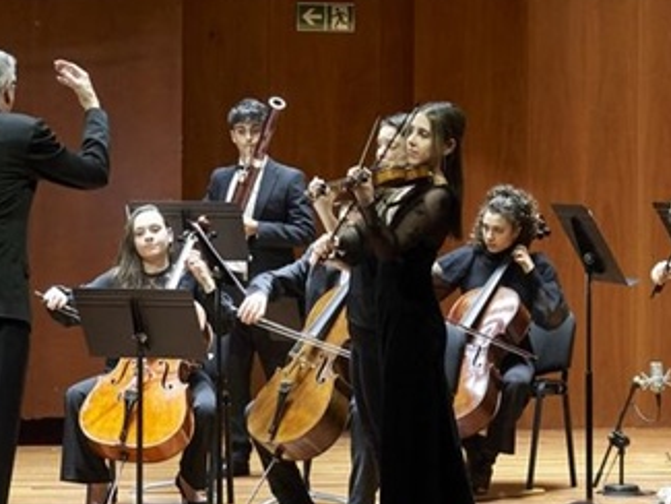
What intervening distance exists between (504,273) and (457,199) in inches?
132

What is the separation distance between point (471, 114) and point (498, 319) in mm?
3288

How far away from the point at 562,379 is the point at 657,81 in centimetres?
304

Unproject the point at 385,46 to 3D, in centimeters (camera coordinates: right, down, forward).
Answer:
(25, -102, 1568)

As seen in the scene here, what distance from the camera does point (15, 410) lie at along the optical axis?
29.6 ft

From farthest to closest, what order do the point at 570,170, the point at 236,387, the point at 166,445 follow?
the point at 570,170, the point at 236,387, the point at 166,445

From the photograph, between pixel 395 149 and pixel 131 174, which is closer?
pixel 395 149

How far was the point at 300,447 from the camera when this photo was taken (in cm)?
1071

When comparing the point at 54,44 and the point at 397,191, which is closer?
the point at 397,191

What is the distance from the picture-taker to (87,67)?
572 inches

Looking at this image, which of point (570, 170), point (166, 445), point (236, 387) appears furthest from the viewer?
point (570, 170)

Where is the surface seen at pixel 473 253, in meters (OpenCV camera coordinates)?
(0.55, 0.00, 12.66)

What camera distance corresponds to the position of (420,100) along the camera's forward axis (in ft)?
50.7

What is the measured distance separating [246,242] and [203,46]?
350 centimetres

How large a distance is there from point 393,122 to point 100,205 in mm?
4099

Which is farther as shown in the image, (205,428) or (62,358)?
(62,358)

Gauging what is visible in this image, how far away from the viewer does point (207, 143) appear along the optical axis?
15.4 m

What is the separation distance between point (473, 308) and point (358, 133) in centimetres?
347

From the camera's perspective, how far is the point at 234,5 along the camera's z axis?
15492 mm

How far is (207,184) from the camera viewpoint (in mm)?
15322

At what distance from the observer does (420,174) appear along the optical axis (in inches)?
351

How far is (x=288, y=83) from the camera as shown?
611 inches

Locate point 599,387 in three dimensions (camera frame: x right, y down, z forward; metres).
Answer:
(1.29, 0.66, 15.48)
